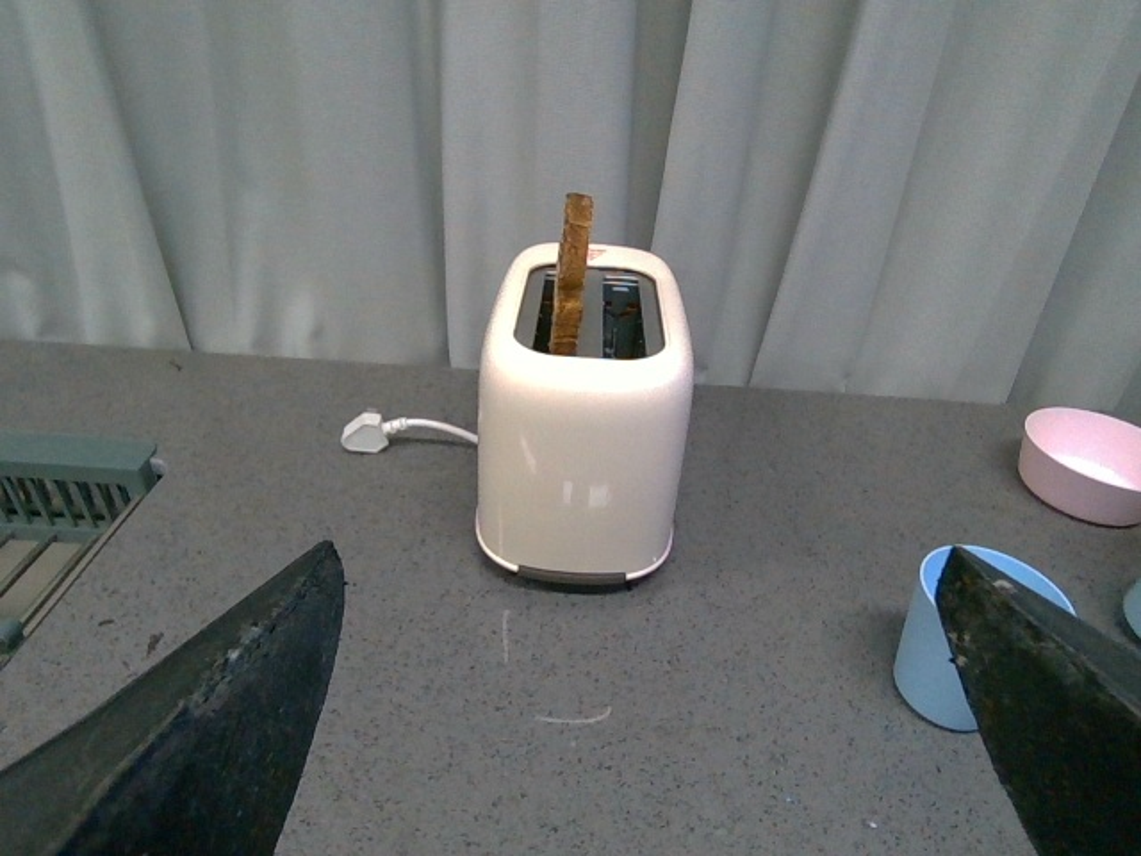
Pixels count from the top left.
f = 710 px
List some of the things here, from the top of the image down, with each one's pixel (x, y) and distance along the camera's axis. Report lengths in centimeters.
white toaster: [580, 457], 41.5 cm
pink bowl: [1084, 464], 63.3 cm
gray green dish rack: [61, 496], 58.4 cm

